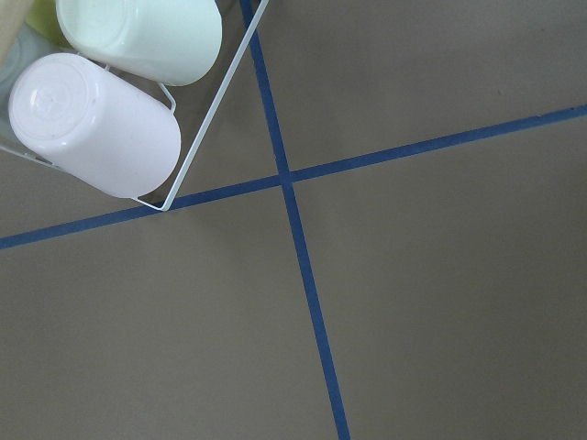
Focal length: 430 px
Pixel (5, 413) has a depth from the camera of 14.8 inches.
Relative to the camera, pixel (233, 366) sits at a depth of 14.7 inches.
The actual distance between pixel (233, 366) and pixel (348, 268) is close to 5.2 inches.
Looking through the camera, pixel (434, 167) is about 15.0 inches away.
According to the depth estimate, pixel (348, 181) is 15.1 inches from the camera.
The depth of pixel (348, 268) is 14.9 inches.
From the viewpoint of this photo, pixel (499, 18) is 15.3 inches away.
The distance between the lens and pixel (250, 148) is 15.2 inches.
